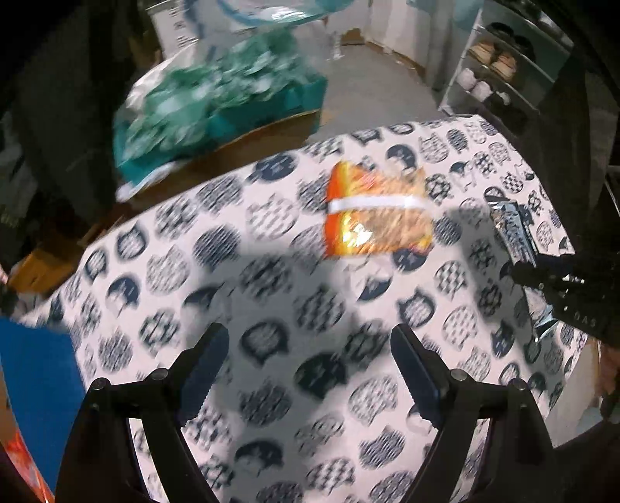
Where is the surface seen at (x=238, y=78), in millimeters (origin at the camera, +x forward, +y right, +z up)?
(220, -86, 226)

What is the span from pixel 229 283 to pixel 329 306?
8.3 centimetres

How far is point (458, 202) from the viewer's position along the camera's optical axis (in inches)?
8.80

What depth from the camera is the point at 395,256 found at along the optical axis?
20.5 centimetres

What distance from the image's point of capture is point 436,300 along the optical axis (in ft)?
0.632

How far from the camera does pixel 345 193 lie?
187 millimetres

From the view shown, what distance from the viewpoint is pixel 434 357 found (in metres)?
0.078

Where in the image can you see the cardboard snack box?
[35, 395]

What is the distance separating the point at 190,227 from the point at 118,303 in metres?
0.100

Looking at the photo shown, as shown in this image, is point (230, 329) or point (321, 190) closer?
point (230, 329)

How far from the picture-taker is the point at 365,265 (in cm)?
20.0

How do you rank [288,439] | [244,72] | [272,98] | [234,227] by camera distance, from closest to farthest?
[288,439]
[234,227]
[244,72]
[272,98]

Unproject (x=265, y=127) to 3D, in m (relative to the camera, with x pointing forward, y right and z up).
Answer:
(0.322, -0.067, 0.206)

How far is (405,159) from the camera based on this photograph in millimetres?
225

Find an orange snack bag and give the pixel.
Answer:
(378, 211)

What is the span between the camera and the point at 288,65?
24.0 cm

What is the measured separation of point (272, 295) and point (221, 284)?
1.68 inches

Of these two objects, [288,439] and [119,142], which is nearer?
[288,439]

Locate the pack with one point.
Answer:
(514, 232)

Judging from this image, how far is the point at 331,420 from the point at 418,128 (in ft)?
1.028
